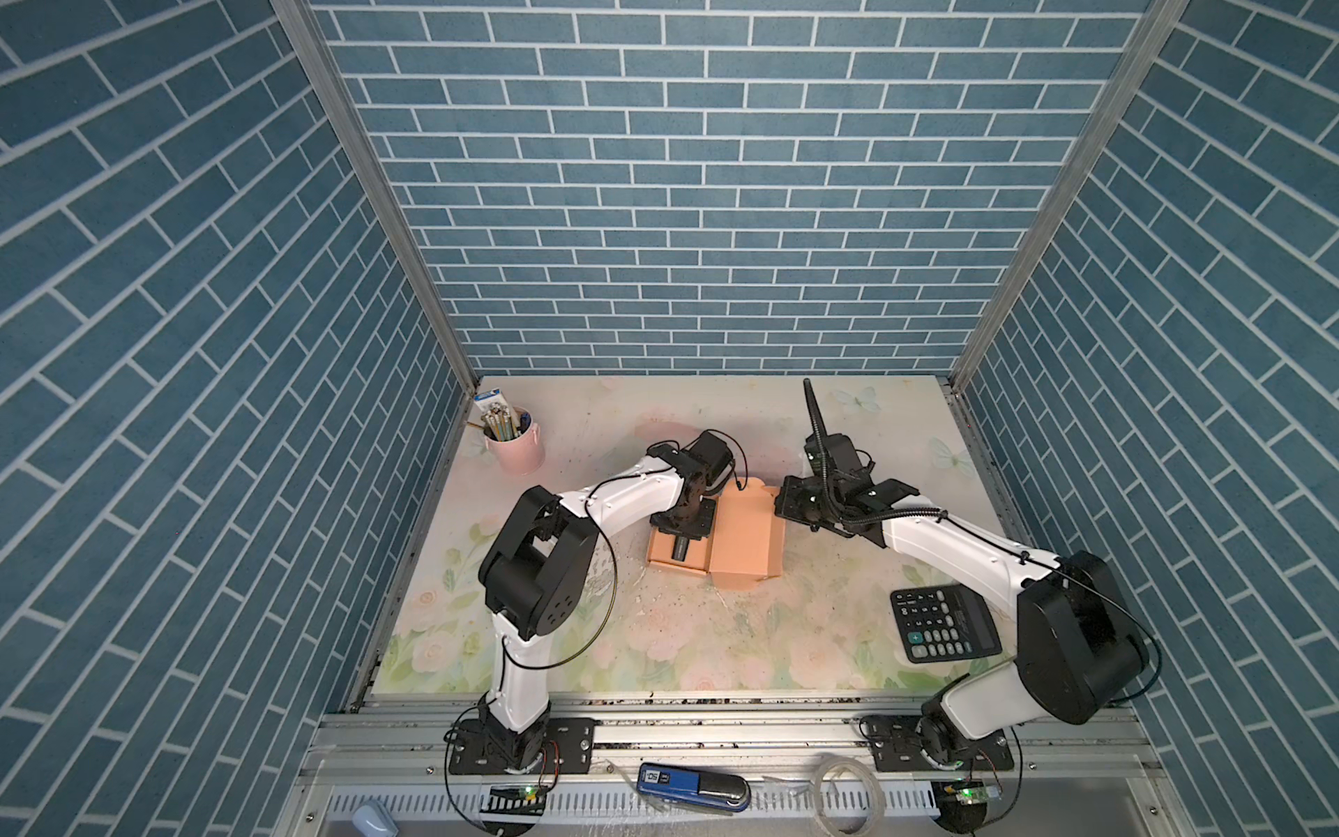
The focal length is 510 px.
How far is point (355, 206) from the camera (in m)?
0.867
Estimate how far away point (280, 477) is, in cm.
69.5
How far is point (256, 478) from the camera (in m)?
0.658
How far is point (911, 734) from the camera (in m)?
0.756
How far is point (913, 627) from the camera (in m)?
0.855
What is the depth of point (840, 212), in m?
0.952
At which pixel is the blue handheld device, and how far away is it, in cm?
(659, 781), 69.2 cm
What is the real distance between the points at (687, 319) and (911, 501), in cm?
66.8
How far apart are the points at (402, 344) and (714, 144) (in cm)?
69.5
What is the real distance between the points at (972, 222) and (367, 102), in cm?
106.1
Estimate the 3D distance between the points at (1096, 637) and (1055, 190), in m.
0.801
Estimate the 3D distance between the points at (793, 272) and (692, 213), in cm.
24.0
